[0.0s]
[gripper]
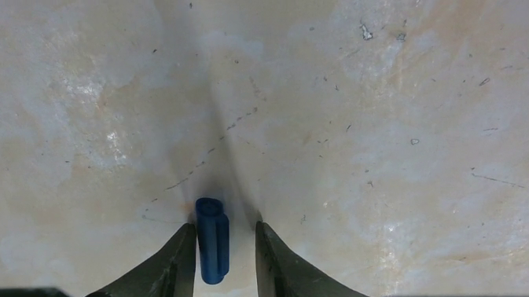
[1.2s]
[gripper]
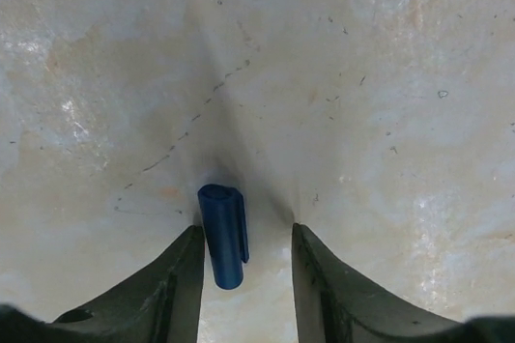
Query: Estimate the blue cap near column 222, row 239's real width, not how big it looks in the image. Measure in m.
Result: 0.015 m
